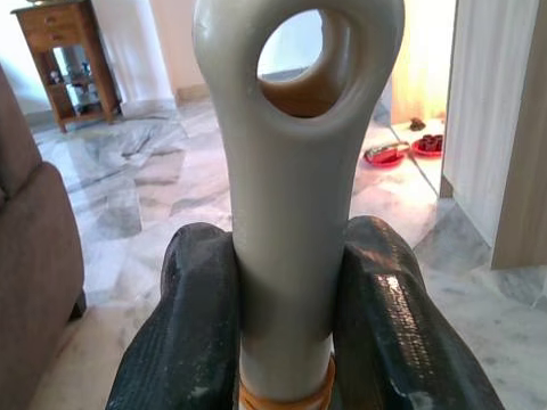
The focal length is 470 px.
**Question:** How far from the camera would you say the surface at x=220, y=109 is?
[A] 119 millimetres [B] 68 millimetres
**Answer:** [B]

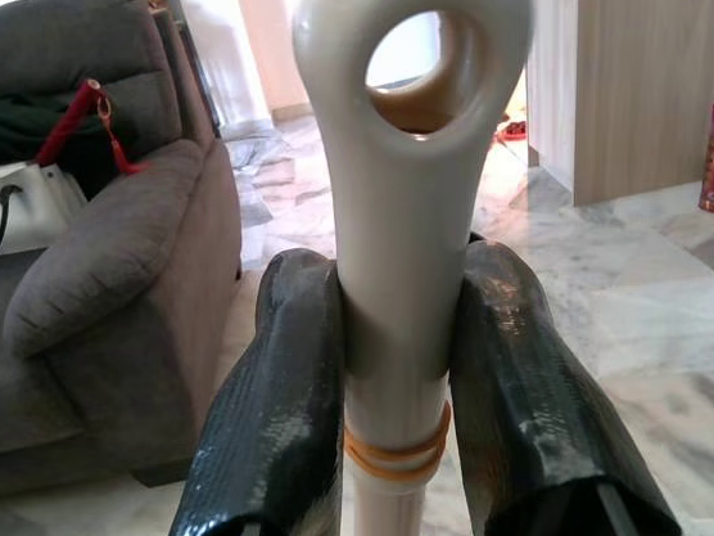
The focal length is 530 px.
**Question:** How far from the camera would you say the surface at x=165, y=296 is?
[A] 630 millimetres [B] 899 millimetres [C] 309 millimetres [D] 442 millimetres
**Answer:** [B]

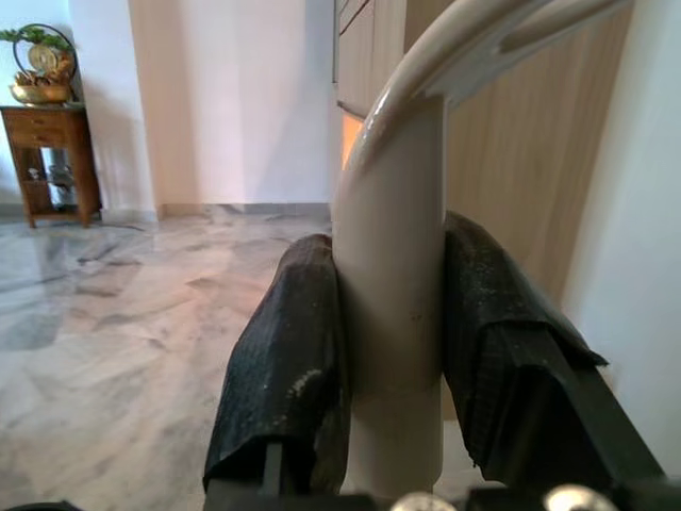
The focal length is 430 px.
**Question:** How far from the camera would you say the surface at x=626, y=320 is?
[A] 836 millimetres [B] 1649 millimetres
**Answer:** [A]

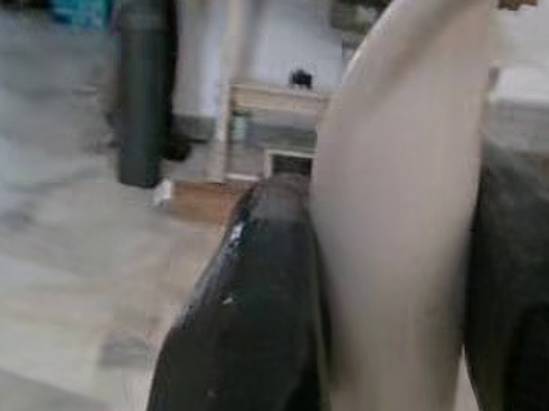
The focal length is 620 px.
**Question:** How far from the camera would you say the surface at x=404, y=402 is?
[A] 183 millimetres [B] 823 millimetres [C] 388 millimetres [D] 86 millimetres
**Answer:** [D]

